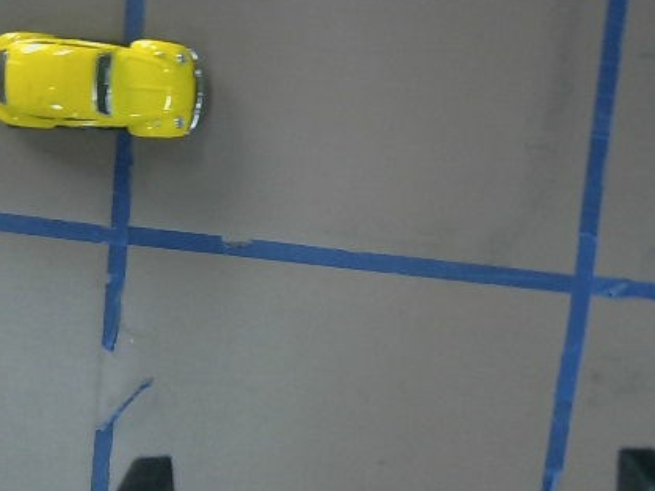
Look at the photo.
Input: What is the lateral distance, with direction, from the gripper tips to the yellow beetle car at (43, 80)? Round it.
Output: left by 15 centimetres
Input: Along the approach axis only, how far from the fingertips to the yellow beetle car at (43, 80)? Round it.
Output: 19 centimetres
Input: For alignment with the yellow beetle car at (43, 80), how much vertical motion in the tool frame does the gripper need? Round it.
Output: up by 10 centimetres
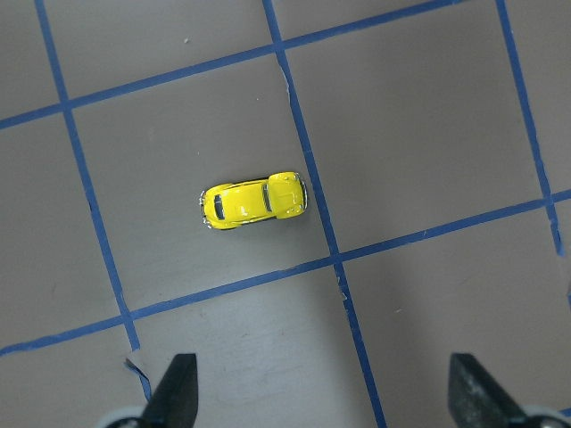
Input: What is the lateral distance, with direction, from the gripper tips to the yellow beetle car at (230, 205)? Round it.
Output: left by 7 centimetres
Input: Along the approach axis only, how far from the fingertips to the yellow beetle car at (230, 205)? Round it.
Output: 27 centimetres
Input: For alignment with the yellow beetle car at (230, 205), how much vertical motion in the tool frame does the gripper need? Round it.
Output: up by 4 centimetres
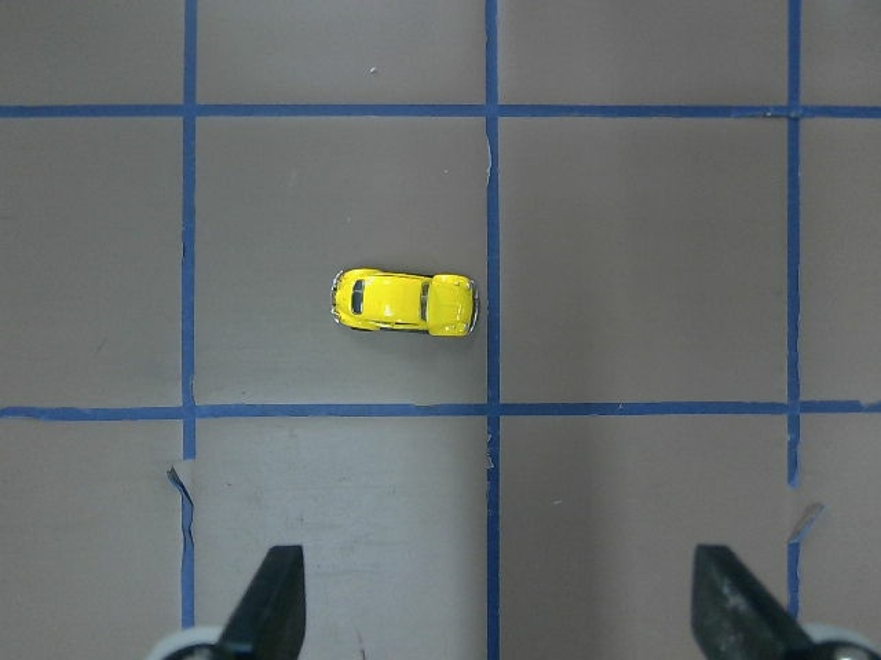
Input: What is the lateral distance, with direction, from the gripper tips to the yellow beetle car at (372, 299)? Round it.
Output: left by 7 centimetres
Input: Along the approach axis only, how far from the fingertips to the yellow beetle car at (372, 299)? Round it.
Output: 32 centimetres
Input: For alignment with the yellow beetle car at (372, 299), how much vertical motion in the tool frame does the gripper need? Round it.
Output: up by 5 centimetres
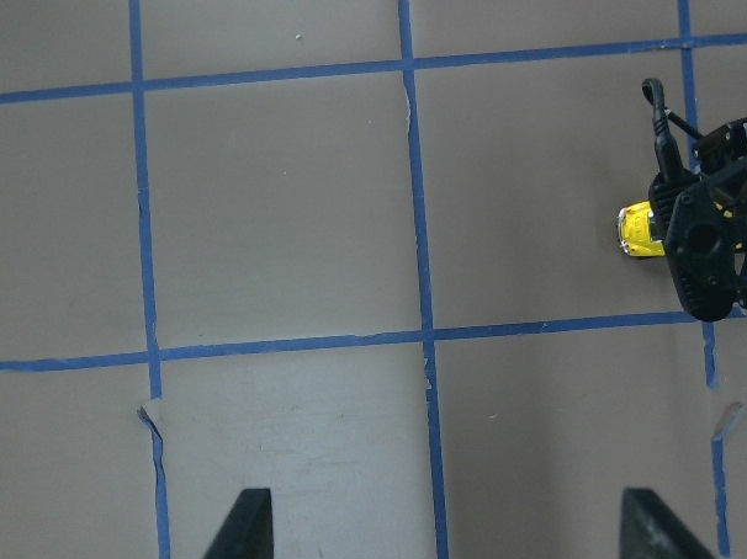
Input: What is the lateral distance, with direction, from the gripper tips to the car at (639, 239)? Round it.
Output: right by 19 centimetres
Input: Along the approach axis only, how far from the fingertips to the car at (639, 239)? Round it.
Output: 32 centimetres
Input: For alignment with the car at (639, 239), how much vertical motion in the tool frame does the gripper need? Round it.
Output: up by 7 centimetres
